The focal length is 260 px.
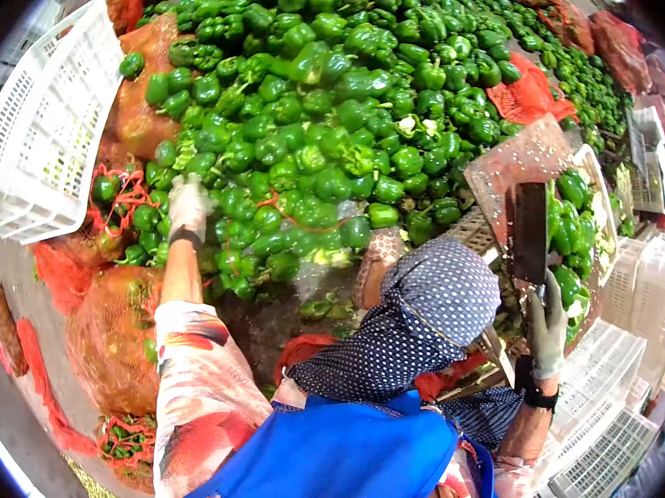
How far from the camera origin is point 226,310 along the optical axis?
2.122 feet

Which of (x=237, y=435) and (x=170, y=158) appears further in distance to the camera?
(x=170, y=158)

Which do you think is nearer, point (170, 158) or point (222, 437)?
point (222, 437)

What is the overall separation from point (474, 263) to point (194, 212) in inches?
17.29

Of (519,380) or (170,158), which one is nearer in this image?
(519,380)

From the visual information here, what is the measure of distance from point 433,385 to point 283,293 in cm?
49.1

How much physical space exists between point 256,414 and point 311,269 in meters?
0.466

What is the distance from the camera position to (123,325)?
1.360ft

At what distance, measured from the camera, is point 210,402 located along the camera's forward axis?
0.593 feet

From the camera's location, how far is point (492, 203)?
0.330 meters

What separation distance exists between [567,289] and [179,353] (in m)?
0.577

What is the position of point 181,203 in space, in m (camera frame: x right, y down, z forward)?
(-0.287, -0.087, 0.419)

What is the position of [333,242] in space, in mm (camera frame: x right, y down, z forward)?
(2, -16, 636)

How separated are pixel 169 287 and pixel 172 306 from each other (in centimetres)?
4.8

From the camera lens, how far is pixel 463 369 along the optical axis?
0.663 metres

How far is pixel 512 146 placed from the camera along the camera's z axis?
32.0 cm

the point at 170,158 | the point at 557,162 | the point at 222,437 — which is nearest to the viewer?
the point at 222,437

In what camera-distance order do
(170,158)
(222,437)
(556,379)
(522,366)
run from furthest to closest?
(170,158) → (522,366) → (556,379) → (222,437)

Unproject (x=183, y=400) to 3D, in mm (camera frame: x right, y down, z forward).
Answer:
(-137, 137, 173)

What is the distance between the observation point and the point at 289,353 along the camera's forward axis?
0.658 meters

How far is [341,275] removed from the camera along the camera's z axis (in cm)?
65.0

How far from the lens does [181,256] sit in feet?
1.156

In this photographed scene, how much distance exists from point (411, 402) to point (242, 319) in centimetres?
51.8
